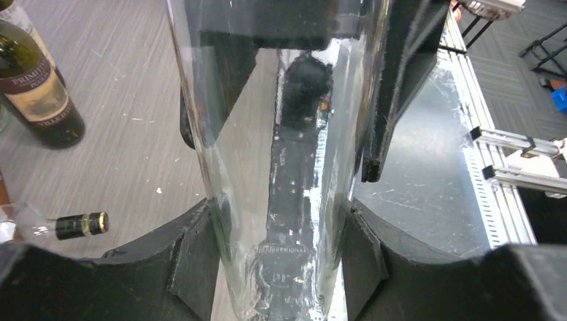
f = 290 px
Camera distance of the point at (305,255)? Answer in centimeters.
Answer:
Looks like 10.5 cm.
quick check: the point at (485,43) or the bottle seen at (281,134) closer to cam?
Answer:
The bottle seen at (281,134), I think.
Estimate the camera's range to the point at (402,259). Answer in centimeters.
Answer:
6.2 cm.
Tell me the distance from the camera to the point at (396,290). Answer in centimeters.
Answer:
Approximately 6.4 cm.
Tell me the distance from the viewpoint to the point at (178,213). Answer in centimeters.
Answer:
The point at (178,213) sits about 48.2 cm away.
